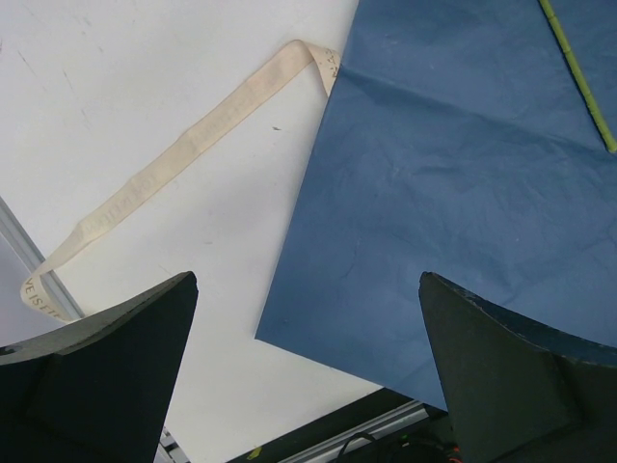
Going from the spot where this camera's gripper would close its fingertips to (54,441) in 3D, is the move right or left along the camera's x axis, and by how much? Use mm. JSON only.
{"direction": "left", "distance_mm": 48}

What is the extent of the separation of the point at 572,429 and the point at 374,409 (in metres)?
0.344

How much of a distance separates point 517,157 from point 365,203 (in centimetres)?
13.1

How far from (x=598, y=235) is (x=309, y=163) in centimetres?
25.5

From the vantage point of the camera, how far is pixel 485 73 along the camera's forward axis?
0.980 ft

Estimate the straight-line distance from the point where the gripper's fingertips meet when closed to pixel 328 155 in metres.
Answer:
0.200

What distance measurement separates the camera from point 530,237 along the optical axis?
0.321m

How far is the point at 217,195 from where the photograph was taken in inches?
13.73

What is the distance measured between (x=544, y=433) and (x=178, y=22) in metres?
0.379

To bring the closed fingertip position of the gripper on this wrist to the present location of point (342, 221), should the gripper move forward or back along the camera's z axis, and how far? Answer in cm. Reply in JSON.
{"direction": "forward", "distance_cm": 18.7}

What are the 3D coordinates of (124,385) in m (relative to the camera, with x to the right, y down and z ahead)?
(-0.048, 0.036, 0.091)

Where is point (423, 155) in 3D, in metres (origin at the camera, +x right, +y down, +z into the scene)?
(0.091, -0.073, 0.317)

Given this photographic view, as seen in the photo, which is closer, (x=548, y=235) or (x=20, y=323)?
(x=548, y=235)

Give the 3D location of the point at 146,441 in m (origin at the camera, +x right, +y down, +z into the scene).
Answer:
(-0.048, 0.056, 0.103)

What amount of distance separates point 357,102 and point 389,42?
2.14 inches

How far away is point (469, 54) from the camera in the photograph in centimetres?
29.7

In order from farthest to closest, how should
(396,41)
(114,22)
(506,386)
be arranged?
(114,22)
(396,41)
(506,386)

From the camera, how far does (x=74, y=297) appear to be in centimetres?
38.6

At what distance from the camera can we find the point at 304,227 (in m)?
0.343

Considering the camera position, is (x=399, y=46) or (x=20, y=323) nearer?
(x=399, y=46)

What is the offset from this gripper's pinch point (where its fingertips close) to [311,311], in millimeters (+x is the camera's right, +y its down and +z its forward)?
(-3, 49, 208)

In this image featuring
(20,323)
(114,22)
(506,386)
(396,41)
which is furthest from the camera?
(20,323)

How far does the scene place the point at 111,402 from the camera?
0.085m

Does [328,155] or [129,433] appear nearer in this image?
[129,433]

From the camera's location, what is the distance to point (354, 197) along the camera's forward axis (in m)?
0.331

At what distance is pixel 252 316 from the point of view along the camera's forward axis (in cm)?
36.9

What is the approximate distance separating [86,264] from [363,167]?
298 millimetres
